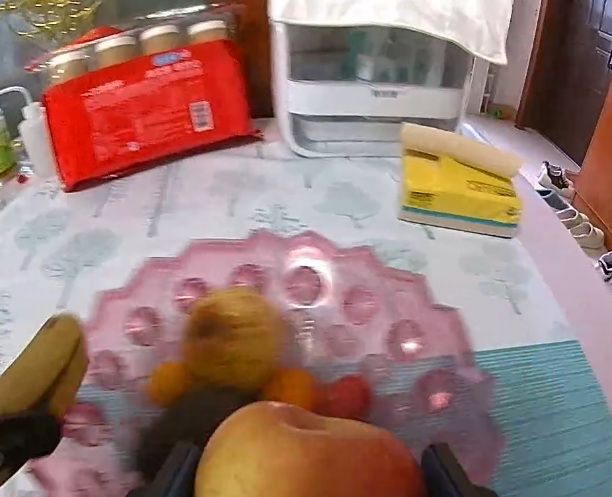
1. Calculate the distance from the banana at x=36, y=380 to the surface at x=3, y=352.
0.267 m
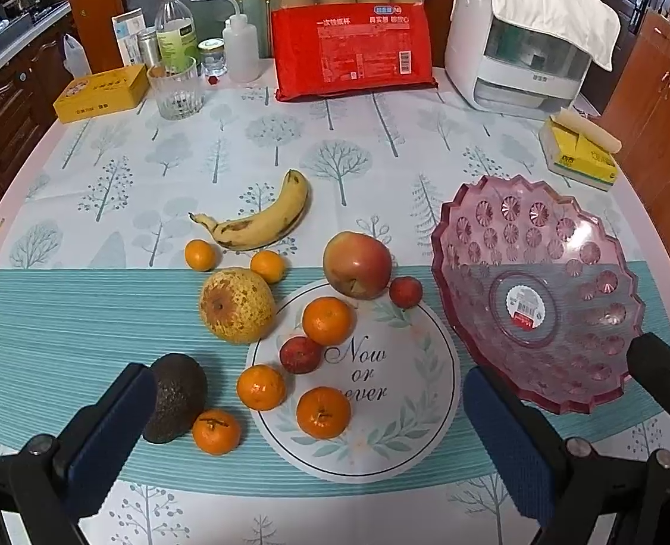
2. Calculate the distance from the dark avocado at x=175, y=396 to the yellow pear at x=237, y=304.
0.094 m
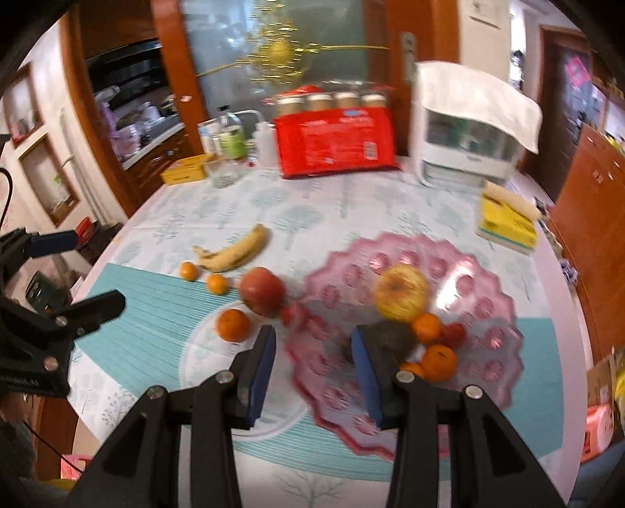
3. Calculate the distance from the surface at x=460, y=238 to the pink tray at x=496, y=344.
0.234 m
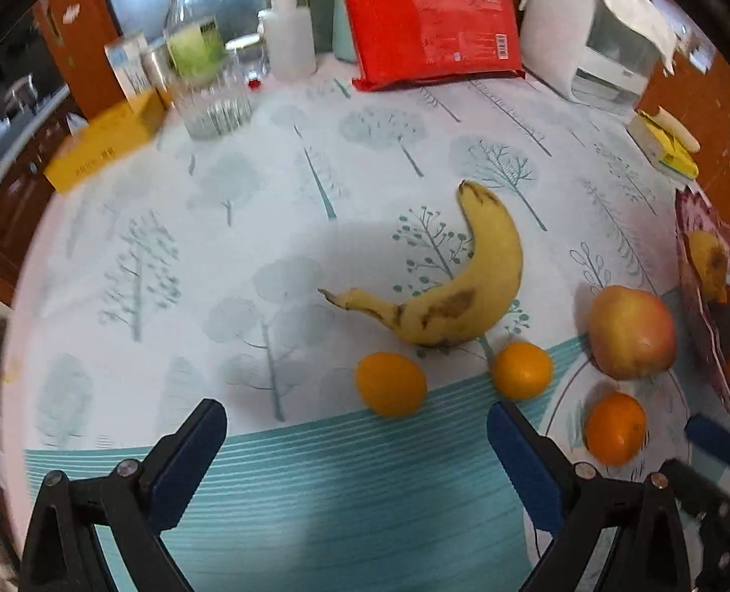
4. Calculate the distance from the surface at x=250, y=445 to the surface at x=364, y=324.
0.097 m
